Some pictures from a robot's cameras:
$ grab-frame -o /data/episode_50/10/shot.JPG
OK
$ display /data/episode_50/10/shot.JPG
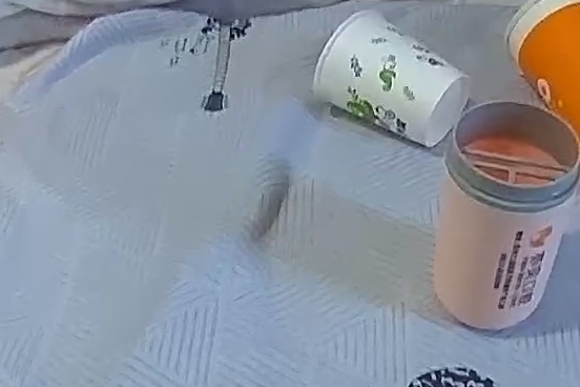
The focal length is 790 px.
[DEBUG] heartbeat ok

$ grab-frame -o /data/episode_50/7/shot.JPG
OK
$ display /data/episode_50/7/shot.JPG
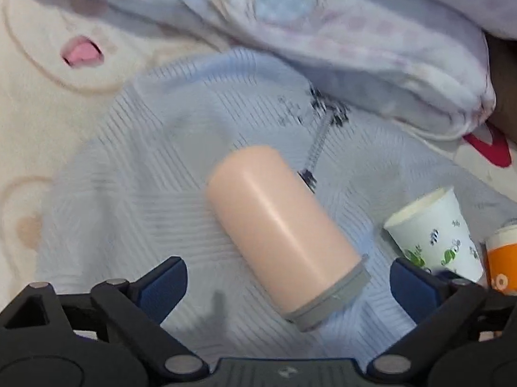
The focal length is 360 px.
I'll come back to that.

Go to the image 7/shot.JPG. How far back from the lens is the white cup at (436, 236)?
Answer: around 25.6 centimetres
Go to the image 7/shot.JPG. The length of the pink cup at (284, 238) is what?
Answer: around 11.6 centimetres
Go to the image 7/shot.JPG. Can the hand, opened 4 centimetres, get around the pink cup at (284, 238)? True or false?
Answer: false
